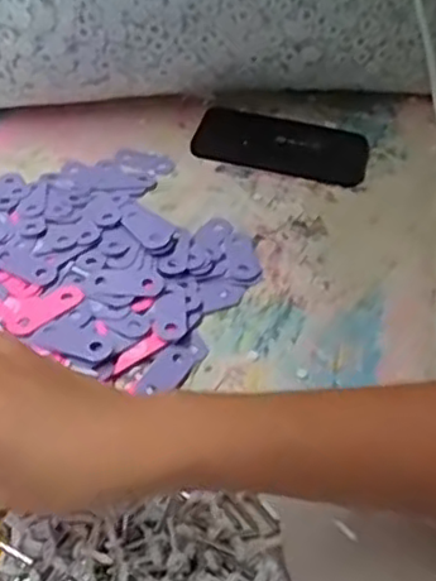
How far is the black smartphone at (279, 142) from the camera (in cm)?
77.2
